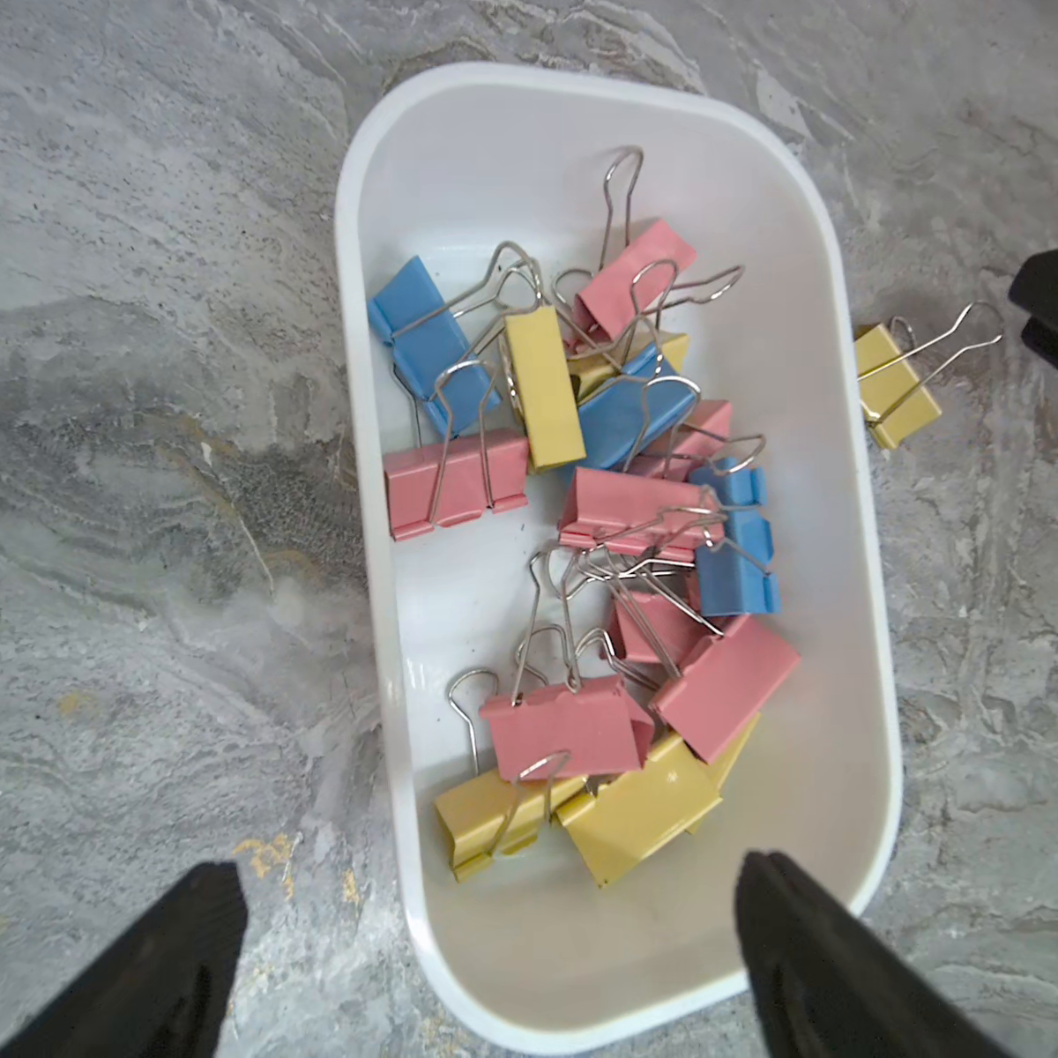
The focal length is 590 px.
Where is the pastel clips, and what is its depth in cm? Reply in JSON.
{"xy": [584, 514], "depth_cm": 19.1}
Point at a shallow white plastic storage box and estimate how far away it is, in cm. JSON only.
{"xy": [482, 157], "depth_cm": 17.7}
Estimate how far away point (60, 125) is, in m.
0.181
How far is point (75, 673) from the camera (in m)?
0.174
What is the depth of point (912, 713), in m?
0.279
